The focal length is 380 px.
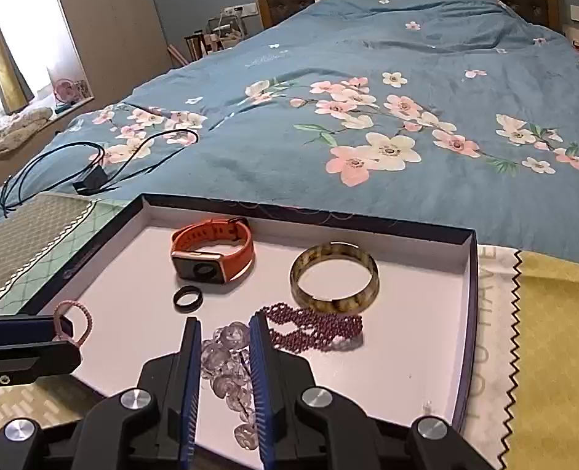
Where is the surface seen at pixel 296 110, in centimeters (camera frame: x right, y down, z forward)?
(1.6, -21.5, 63.3)

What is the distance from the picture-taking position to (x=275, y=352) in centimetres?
10.1

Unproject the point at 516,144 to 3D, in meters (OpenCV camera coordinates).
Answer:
(0.416, -0.157, 0.579)

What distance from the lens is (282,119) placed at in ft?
2.02

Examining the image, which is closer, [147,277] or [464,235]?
[464,235]

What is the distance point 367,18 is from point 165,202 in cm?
154.0

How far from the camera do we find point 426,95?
744 mm

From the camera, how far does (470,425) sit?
168 mm

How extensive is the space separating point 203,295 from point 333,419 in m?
0.21

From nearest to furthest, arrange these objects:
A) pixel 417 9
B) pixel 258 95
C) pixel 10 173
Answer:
1. pixel 258 95
2. pixel 417 9
3. pixel 10 173

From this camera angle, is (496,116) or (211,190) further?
(496,116)

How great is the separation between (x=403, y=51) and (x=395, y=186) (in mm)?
778

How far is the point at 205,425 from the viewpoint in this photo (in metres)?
0.19

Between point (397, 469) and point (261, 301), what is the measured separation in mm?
195

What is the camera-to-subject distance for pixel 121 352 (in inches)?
9.24

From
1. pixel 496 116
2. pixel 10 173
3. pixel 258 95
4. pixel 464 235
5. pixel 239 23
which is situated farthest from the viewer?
pixel 239 23

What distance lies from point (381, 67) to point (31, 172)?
3.067 ft

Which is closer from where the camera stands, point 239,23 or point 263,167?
point 263,167

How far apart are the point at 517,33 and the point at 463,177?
1315mm

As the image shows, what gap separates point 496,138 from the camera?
0.60 m

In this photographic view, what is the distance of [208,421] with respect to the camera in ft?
0.62

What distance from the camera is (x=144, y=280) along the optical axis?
291 millimetres

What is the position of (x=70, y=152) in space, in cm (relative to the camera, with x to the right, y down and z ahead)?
(-53.9, -21.1, 81.4)
